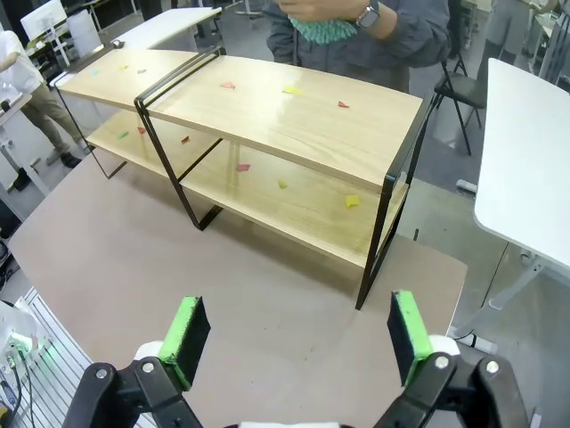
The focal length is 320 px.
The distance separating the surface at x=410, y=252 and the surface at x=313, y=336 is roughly 27.4 centimeters.
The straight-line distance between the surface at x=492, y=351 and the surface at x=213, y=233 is 128.8 centimeters.
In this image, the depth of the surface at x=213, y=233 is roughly 73.3 centimeters.
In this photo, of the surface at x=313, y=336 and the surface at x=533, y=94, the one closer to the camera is the surface at x=313, y=336.
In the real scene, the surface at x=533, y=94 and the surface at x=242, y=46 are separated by 281.1 centimeters, point to point.
